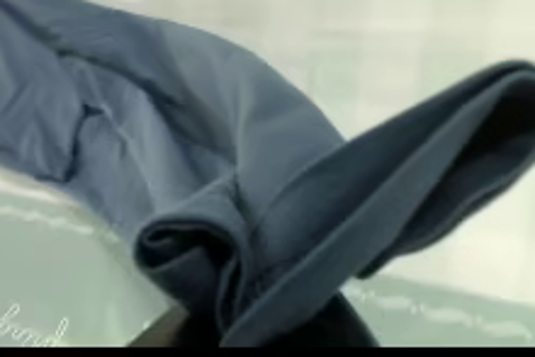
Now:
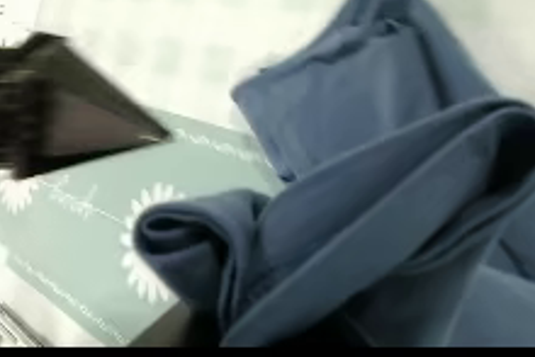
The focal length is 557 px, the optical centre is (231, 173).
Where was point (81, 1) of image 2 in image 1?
out of view
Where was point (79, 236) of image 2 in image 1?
out of view
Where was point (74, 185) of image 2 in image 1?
out of view
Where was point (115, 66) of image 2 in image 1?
out of view
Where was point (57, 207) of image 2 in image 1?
out of view
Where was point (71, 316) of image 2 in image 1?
out of view
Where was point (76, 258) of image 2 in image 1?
out of view
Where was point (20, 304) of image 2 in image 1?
out of view
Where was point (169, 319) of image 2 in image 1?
on the gripper
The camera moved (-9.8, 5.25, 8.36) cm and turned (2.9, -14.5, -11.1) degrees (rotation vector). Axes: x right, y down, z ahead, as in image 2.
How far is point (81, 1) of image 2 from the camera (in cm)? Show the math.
Same point in image 1: out of view, so can't triangulate
Depth ~ 75.8 cm
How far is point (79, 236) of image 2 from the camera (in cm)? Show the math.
Same point in image 1: out of view, so can't triangulate
Depth ~ 69.0 cm
